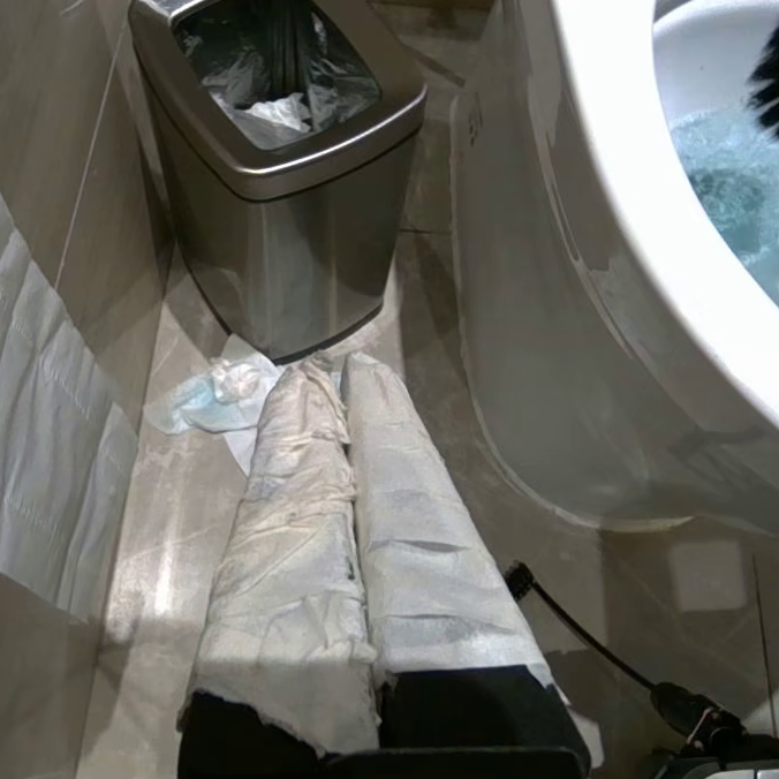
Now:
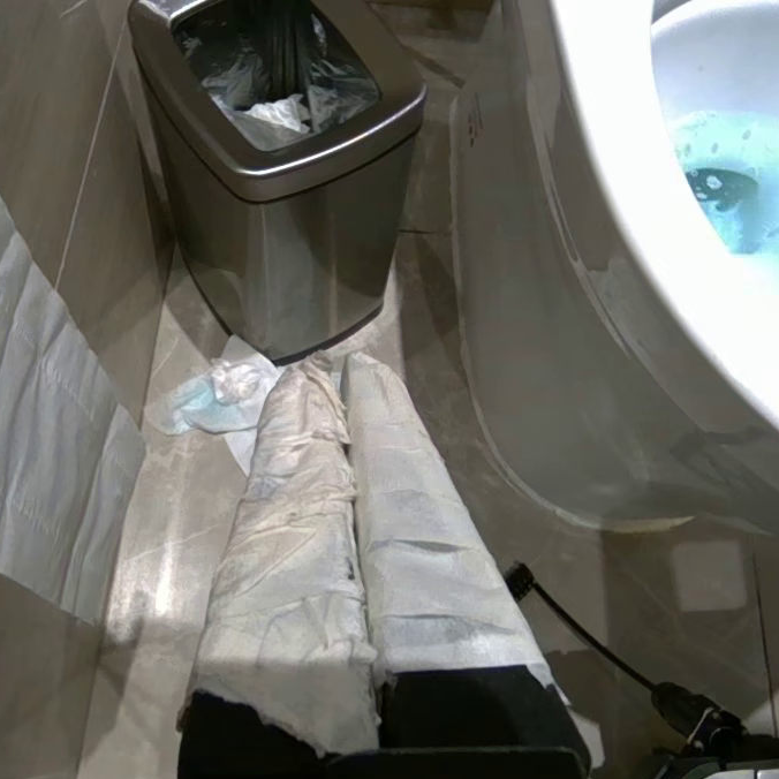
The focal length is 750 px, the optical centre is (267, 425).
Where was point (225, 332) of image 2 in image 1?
[224, 331]
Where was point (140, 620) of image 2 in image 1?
[138, 619]
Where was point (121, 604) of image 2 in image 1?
[120, 603]
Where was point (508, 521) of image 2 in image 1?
[508, 521]
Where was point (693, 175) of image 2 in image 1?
[693, 176]
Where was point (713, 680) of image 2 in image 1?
[713, 680]
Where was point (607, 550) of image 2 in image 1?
[607, 549]
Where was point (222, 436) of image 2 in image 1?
[222, 435]
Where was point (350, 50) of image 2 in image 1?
[351, 48]
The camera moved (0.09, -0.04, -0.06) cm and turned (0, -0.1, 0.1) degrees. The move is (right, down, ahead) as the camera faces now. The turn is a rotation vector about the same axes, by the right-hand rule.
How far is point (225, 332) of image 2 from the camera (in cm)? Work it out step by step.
Match in image 1: (224, 331)
Lens distortion: small
Corrected for the turn = (224, 331) rotated by (0, 0.1, -0.1) degrees = (225, 331)
Disparity in y = 331 - 332 = -1 px, too small to triangulate
Depth by eye ≈ 86.2 cm
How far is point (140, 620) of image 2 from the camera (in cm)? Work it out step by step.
Match in image 1: (138, 619)
Lens distortion: small
Corrected for the turn = (138, 619) rotated by (0, 0.1, -0.1) degrees = (140, 619)
Disparity in y = 619 - 620 = -1 px, too small to triangulate
Depth by eye ≈ 73.9 cm
